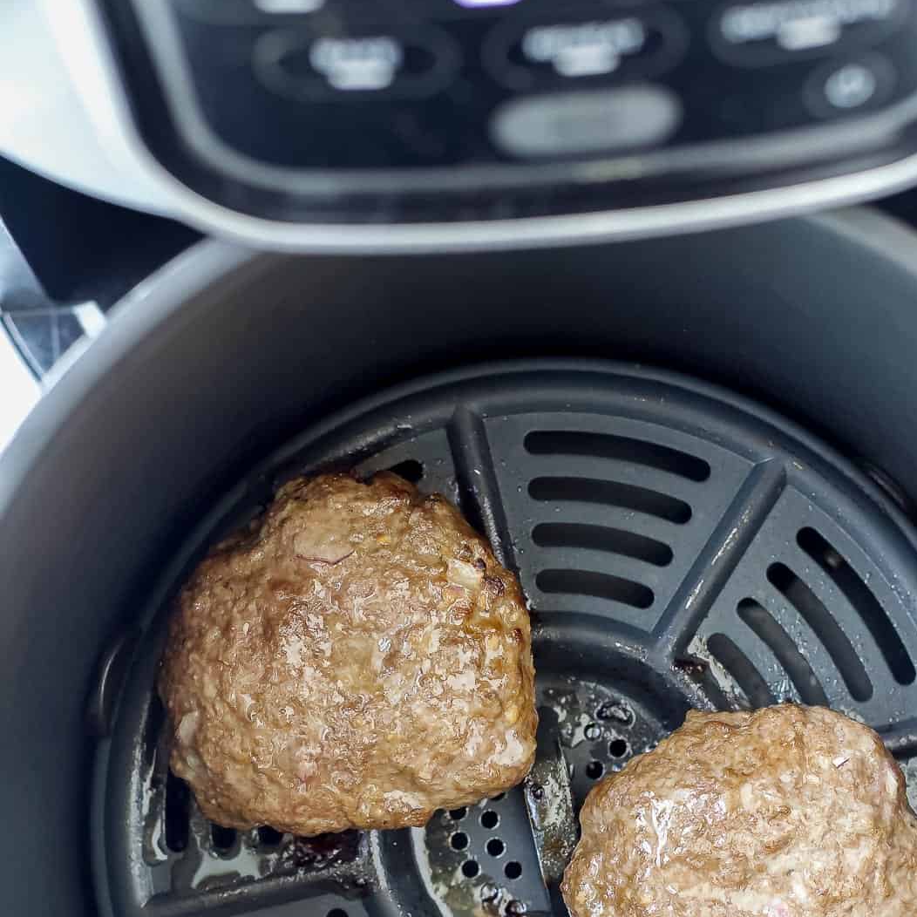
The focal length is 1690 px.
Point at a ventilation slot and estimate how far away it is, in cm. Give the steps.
Location: (620, 452)
Endpoints: (526, 436), (709, 469)
Apparent span = √((709 - 526)² + (469 - 436)²) = 186 px
Real span ≈ 4.5 cm
Distance = focal length · real span / apparent span = 1690 · 4.5 / 186 = 40.9 cm
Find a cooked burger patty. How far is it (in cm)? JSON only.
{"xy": [753, 892], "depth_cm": 35.2}
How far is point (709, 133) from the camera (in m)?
0.278
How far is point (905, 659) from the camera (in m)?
0.395
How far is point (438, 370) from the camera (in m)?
0.392
